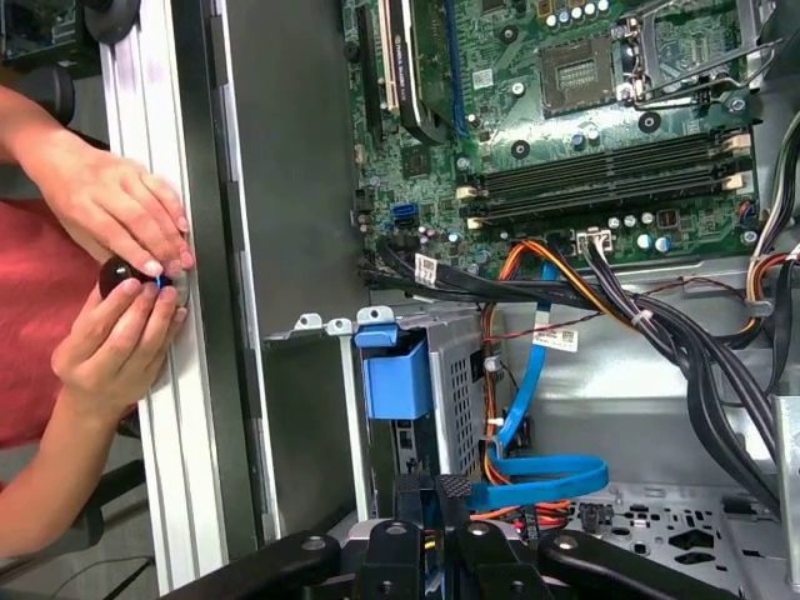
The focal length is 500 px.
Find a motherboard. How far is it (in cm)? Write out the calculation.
Pixel: (568, 124)
Opposite edges: (354, 138), (750, 138)
Apparent span = 750 - 354 = 396 px
True span ~ 24.6 cm
Distance = focal length * true span / apparent span = 500 * 24.6 / 396 = 31.1 cm
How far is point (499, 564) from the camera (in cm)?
9.9
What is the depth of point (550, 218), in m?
0.307
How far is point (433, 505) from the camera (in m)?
0.150
